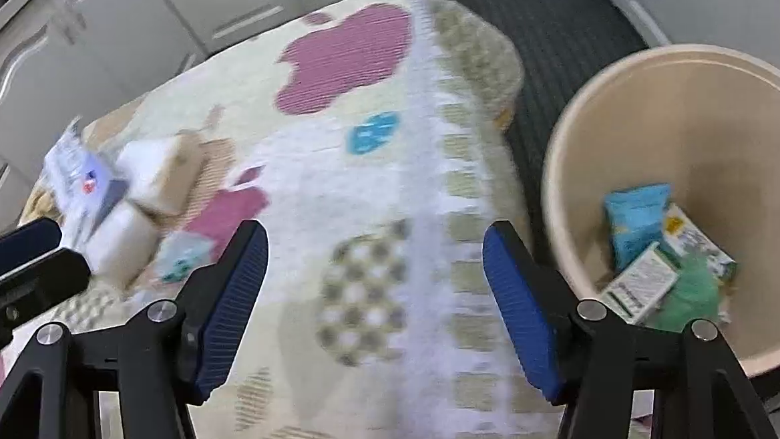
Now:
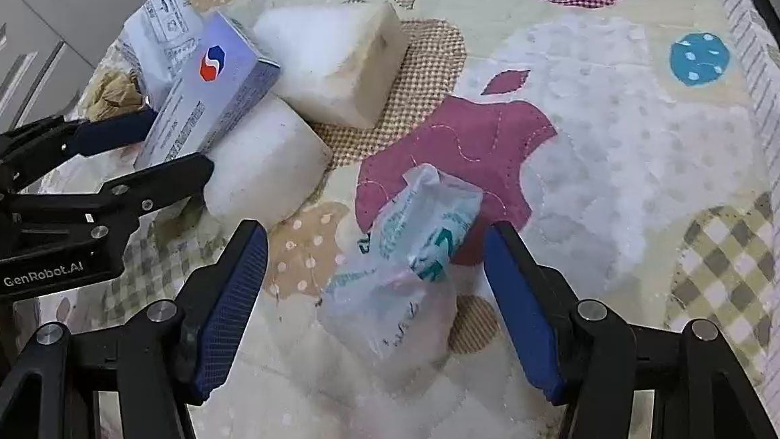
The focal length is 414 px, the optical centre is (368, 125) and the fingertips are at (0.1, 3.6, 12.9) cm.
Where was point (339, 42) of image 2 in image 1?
[155, 163]
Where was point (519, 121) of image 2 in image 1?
[250, 199]
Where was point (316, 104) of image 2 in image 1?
[144, 203]
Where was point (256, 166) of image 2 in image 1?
[110, 246]
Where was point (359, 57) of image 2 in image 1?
[164, 172]
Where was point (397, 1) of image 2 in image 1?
[206, 127]
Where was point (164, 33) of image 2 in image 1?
[67, 164]
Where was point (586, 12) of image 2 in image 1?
[308, 117]
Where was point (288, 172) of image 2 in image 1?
[129, 247]
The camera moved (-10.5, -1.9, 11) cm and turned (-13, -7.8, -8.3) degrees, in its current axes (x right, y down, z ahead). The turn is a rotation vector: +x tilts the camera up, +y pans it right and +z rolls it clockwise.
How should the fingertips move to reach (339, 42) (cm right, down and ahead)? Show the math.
In image 1: (155, 163)
Lens distortion: too large to triangulate
Depth by eye ≈ 19.0 cm
Right of the camera = (x - centre x) × depth / focal length = (339 - 368) × 19.0 / 414 = -1.3 cm
Down from the camera = (y - centre y) × depth / focal length = (42 - 125) × 19.0 / 414 = -3.8 cm
Offset = (right, down, depth) - fingertips = (-1.3, -3.8, 19.0) - (0.1, 3.6, 12.9) = (-1.4, -7.4, 6.1) cm
Between the fingers? no
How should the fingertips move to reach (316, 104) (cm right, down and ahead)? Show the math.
In image 1: (144, 203)
Lens distortion: too large to triangulate
Depth by eye ≈ 18.3 cm
Right of the camera = (x - centre x) × depth / focal length = (316 - 368) × 18.3 / 414 = -2.3 cm
Down from the camera = (y - centre y) × depth / focal length = (104 - 125) × 18.3 / 414 = -0.9 cm
Offset = (right, down, depth) - fingertips = (-2.3, -0.9, 18.3) - (0.1, 3.6, 12.9) = (-2.4, -4.5, 5.4) cm
Between the fingers? no
